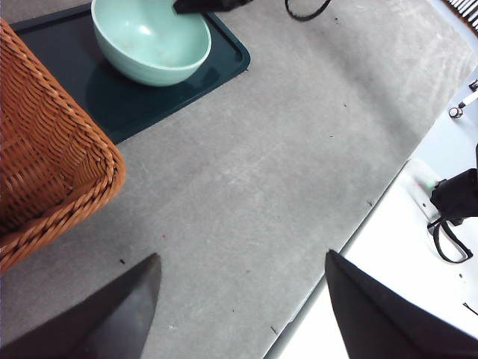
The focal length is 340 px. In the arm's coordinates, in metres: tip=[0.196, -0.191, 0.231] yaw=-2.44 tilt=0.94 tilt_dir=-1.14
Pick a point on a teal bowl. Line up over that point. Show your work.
Teal bowl: pixel (157, 46)
Where the gripper would land: (162, 332)
Offset right in the image ≈ -0.049 m
Offset up in the image ≈ 0.311 m
Image right, in the arm's axes = (cos(yaw), sin(yaw)) = (cos(-2.44), sin(-2.44)) = (-0.764, -0.645)
Image up, in the arm's axes = (-sin(yaw), cos(yaw)) = (0.645, -0.764)
Move = offset right × image right + offset up × image up = -0.049 × (-0.764, -0.645) + 0.311 × (0.645, -0.764) = (0.238, -0.206) m
New position = tip + move = (0.196, -0.191) + (0.238, -0.206) = (0.434, -0.397) m
Distance to move = √(0.238² + (-0.206)²) = 0.315 m
Lined up to begin with (within 0.02 m)? 0.315 ≥ 0.02, so no
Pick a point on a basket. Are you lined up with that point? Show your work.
Basket: pixel (62, 168)
Where the gripper would land: (162, 332)
Offset right in the image ≈ -0.106 m
Offset up in the image ≈ 0.125 m
Image right, in the arm's axes = (cos(yaw), sin(yaw)) = (cos(-2.44), sin(-2.44)) = (-0.764, -0.645)
Image up, in the arm's axes = (-sin(yaw), cos(yaw)) = (0.645, -0.764)
Move = offset right × image right + offset up × image up = -0.106 × (-0.764, -0.645) + 0.125 × (0.645, -0.764) = (0.162, -0.027) m
New position = tip + move = (0.196, -0.191) + (0.162, -0.027) = (0.358, -0.218) m
Distance to move = √(0.162² + (-0.027)²) = 0.164 m
Lined up (within 0.02 m)? 0.164 ≥ 0.02, so no
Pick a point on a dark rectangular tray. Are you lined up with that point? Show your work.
Dark rectangular tray: pixel (125, 106)
Where the gripper would land: (162, 332)
Offset right in the image ≈ -0.069 m
Offset up in the image ≈ 0.218 m
Image right, in the arm's axes = (cos(yaw), sin(yaw)) = (cos(-2.44), sin(-2.44)) = (-0.764, -0.645)
Image up, in the arm's axes = (-sin(yaw), cos(yaw)) = (0.645, -0.764)
Move = offset right × image right + offset up × image up = -0.069 × (-0.764, -0.645) + 0.218 × (0.645, -0.764) = (0.193, -0.122) m
New position = tip + move = (0.196, -0.191) + (0.193, -0.122) = (0.389, -0.313) m
Distance to move = √(0.193² + (-0.122)²) = 0.228 m
Lined up (within 0.02 m)? 0.228 ≥ 0.02, so no
